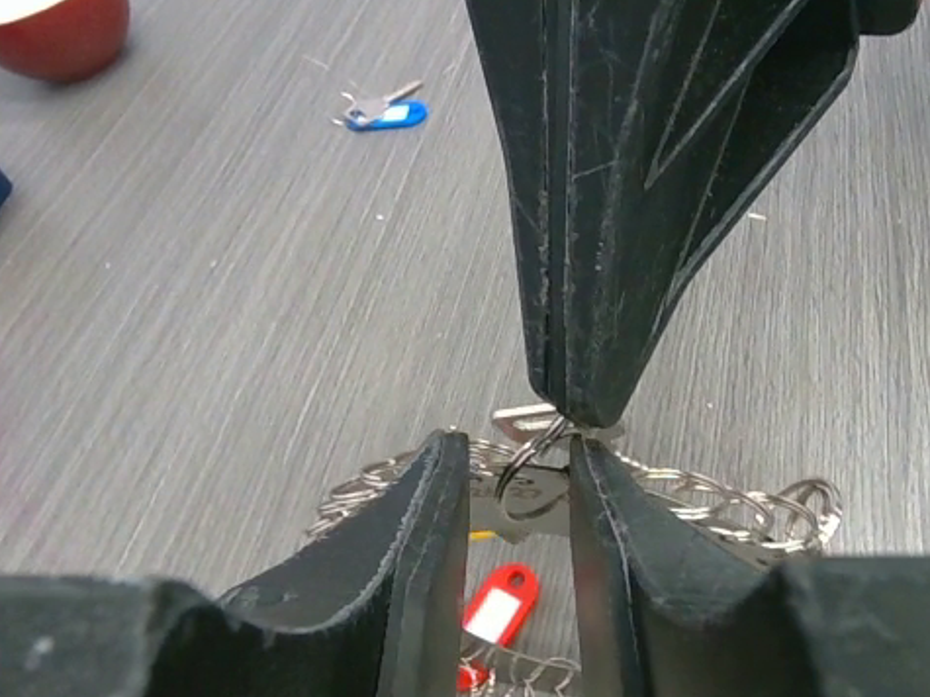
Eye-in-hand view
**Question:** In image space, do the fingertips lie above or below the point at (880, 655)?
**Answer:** Above.

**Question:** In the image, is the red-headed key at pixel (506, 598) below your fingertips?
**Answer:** Yes.

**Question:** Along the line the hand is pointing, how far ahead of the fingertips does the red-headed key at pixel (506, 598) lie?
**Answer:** Approx. 2.7 centimeters.

